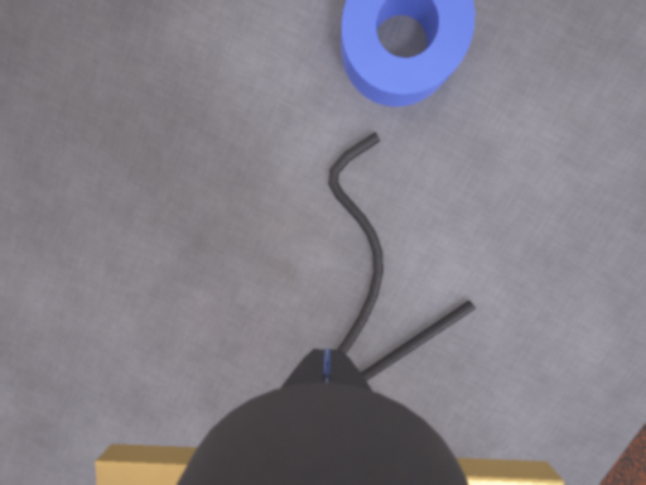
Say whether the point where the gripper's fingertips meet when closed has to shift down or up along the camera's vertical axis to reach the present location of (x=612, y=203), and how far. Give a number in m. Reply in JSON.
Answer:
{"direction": "up", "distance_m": 0.080}

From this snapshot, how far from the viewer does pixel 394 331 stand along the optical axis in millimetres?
183

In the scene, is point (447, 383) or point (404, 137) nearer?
point (404, 137)

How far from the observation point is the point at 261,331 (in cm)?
18.8

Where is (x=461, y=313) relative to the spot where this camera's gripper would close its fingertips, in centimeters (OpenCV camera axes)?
(8.5, -1.2, 3.8)

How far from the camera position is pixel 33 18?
16.7 centimetres

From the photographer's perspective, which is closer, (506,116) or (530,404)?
(506,116)

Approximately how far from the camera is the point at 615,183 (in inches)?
6.42

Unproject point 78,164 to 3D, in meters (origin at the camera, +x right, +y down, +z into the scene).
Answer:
(-0.159, -0.051, 0.178)

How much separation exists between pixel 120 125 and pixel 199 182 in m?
0.06

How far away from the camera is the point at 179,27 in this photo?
0.16 metres

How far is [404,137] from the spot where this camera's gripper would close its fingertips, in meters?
0.13

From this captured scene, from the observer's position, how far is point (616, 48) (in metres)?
0.15

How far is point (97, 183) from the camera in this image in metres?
0.18

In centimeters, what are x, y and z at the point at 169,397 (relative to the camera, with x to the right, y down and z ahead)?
(-11.2, 11.3, 19.9)

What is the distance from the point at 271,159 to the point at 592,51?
0.19m

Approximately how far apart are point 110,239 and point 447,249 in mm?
223

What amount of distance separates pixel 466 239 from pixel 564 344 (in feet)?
0.32

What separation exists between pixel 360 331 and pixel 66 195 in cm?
21.5

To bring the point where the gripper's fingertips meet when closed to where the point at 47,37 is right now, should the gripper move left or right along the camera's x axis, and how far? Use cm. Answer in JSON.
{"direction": "left", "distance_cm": 17.2}

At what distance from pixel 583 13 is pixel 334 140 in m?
0.15

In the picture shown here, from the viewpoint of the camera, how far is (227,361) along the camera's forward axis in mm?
192

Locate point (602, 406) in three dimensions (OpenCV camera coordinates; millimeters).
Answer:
(187, 109, 183)

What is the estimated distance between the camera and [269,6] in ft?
0.52
